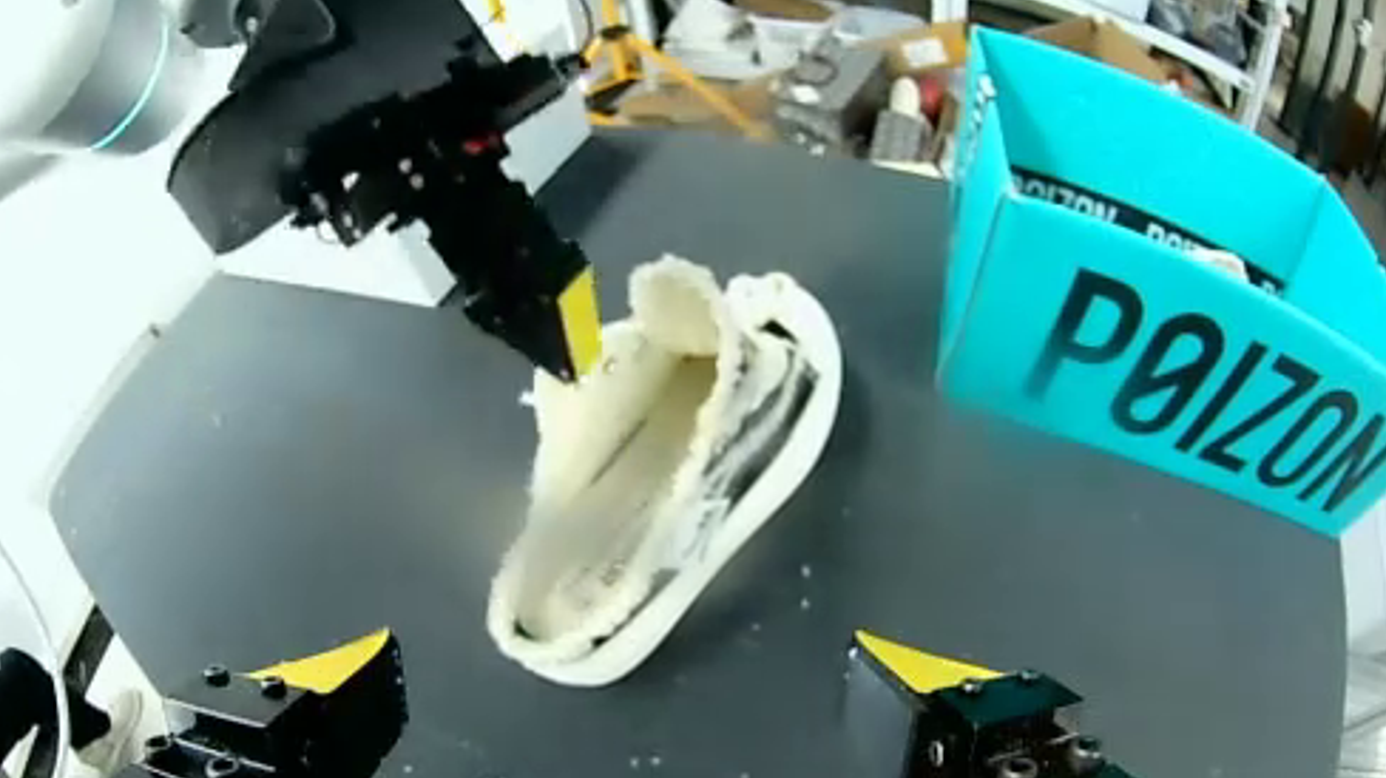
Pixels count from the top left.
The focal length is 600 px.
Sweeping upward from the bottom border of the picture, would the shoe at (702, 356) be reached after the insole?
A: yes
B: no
A: yes
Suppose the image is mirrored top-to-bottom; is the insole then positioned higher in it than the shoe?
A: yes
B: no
A: yes
